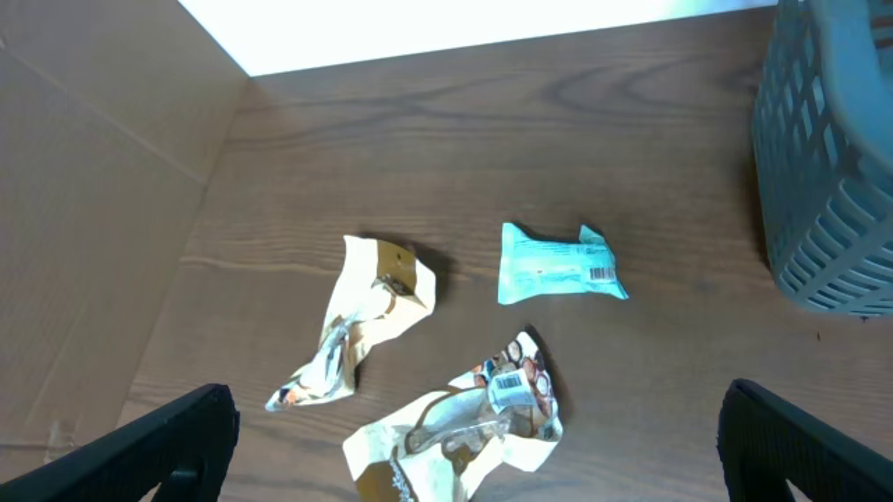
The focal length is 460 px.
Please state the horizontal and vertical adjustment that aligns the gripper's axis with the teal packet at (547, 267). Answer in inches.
You'd move 3.7 in to the right and 5.3 in down.
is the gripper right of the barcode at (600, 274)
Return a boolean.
false
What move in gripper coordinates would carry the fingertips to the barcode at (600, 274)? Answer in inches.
The TCP reaches the barcode at (600, 274) after a tool-frame translation of 5.6 in to the right, 5.3 in down and 12.0 in forward.
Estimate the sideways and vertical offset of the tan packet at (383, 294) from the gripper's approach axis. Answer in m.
In the gripper frame, pointing the fingers straight at the tan packet at (383, 294) calls for a shift of 0.070 m to the left and 0.178 m down.
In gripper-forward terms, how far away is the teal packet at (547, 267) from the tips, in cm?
The teal packet at (547, 267): 31.9 cm.
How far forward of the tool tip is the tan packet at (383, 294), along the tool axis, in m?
Estimated 0.337 m.
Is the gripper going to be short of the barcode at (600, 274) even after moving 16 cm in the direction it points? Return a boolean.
true
